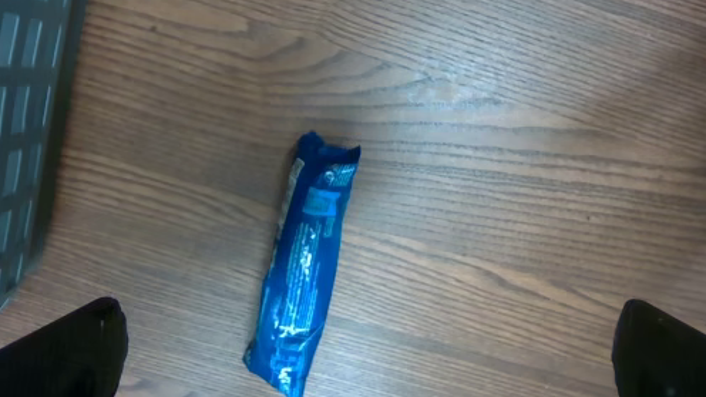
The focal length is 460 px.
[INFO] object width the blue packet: 1.7 in.
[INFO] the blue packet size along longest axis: 6.8 in.
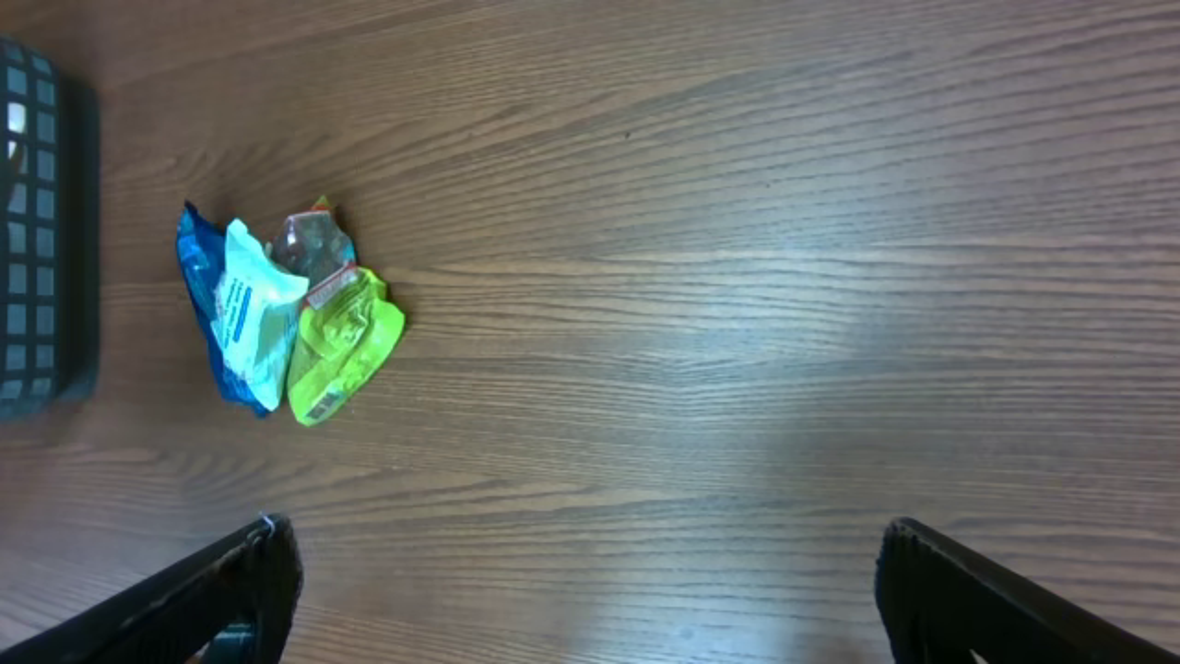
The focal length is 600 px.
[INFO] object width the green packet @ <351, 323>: 2.9 in.
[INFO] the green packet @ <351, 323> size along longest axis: 4.3 in.
